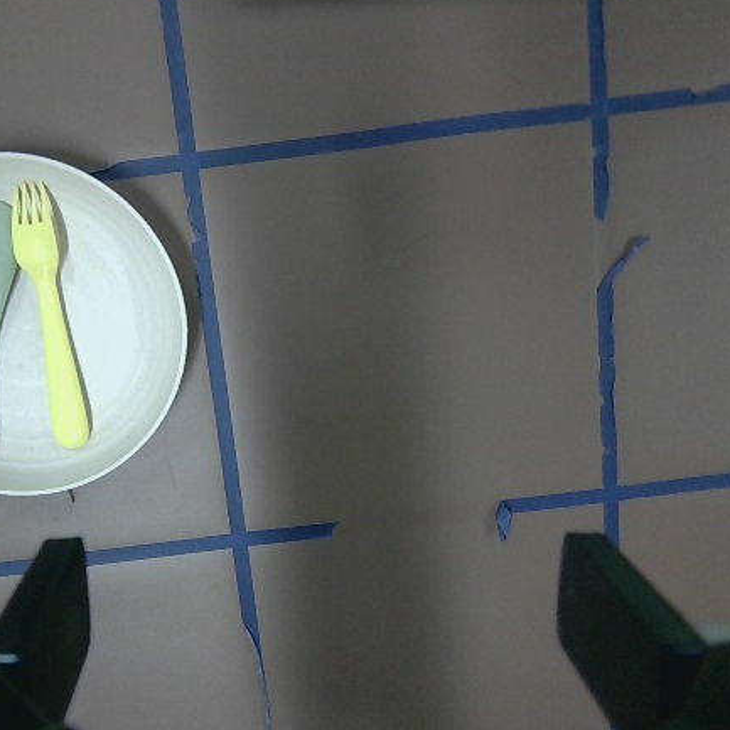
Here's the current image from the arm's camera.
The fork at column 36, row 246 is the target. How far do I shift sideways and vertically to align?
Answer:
left: 15.0 centimetres; up: 4.3 centimetres
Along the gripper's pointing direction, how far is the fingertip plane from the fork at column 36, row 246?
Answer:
~30.6 centimetres
